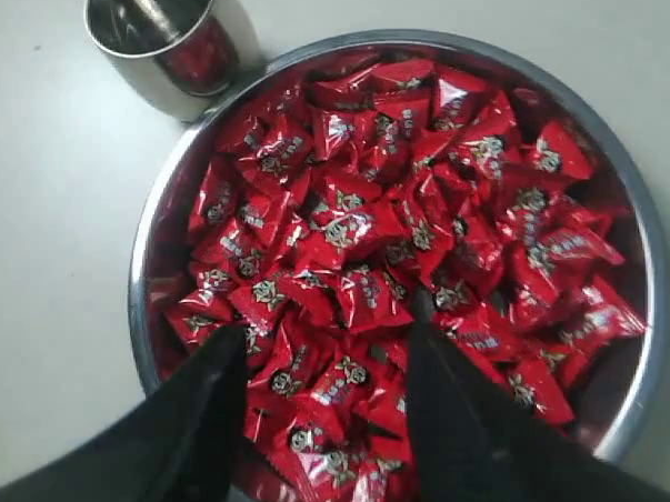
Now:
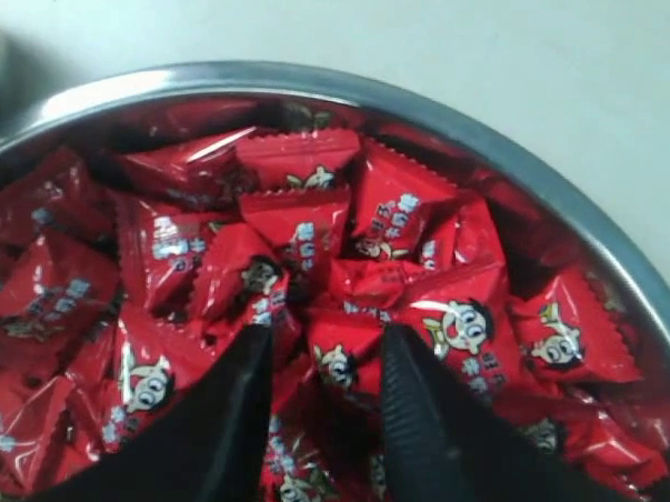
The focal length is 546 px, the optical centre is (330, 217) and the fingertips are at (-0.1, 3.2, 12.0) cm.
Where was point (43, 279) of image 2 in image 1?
[283, 135]
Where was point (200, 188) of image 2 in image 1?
[353, 99]
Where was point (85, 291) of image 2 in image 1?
[300, 143]
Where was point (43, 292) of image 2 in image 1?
[283, 141]
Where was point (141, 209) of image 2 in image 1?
[323, 112]
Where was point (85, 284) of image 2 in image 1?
[300, 139]
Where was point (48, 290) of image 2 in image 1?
[284, 140]
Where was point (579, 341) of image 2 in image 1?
[560, 159]
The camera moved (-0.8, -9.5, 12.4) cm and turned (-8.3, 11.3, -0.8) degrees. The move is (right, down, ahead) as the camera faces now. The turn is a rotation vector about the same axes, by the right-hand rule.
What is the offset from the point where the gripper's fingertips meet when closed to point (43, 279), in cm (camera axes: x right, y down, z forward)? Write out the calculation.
Same point in image 1: (283, 135)
Lens distortion: small
Corrected for the turn = (283, 135) rotated by (8.3, -11.3, 0.8) degrees = (169, 45)
Shift in y = 45 - 279 = -234 px
Pixels from centre = 45 - 217 = -172 px
Depth = (focal length * move down - pixels from centre * move ahead) / shift = (546 * (-9.5) - (-172) * 12.4) / (-234) = (-5187 - (-2132.8)) / (-234) = -3054.2 / (-234) = 13.1 cm
Right of the camera = (x - centre x) * depth / focal length = (43 - 330) * 13.1 / 546 = -6.9 cm
Down from the camera = (y - centre y) * depth / focal length = (279 - 217) * 13.1 / 546 = 1.5 cm
Offset = (right, down, depth) - fingertips = (-6.9, 1.5, 13.1) - (-0.1, 3.2, 12.0) = (-6.8, -1.7, 1.1) cm
Would closing now pinch that exact spot? no
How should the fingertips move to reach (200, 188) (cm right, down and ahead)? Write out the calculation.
Same point in image 1: (353, 99)
Lens distortion: small
Corrected for the turn = (353, 99) rotated by (8.3, -11.3, 0.8) degrees = (245, 10)
Shift in y = 10 - 188 = -178 px
Pixels from centre = 10 - 217 = -207 px
Depth = (focal length * move down - pixels from centre * move ahead) / shift = (546 * (-9.5) - (-207) * 12.4) / (-178) = (-5187 - (-2566.8)) / (-178) = -2620.2 / (-178) = 14.7 cm
Right of the camera = (x - centre x) * depth / focal length = (200 - 330) * 14.7 / 546 = -3.5 cm
Down from the camera = (y - centre y) * depth / focal length = (188 - 217) * 14.7 / 546 = -0.8 cm
Offset = (right, down, depth) - fingertips = (-3.5, -0.8, 14.7) - (-0.1, 3.2, 12.0) = (-3.4, -4.0, 2.7) cm
Would closing now pinch that exact spot? no
